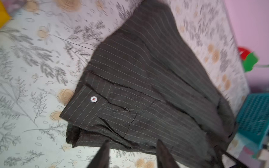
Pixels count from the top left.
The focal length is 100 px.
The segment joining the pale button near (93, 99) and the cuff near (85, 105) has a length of 17 millimetres.
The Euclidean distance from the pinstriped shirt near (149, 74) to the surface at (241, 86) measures 484 millimetres.
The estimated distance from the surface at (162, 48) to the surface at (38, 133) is 291 millimetres.
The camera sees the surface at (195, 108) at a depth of 286 millimetres.
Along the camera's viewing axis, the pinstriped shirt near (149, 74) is 232 millimetres out.
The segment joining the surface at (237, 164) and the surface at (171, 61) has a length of 319 millimetres.
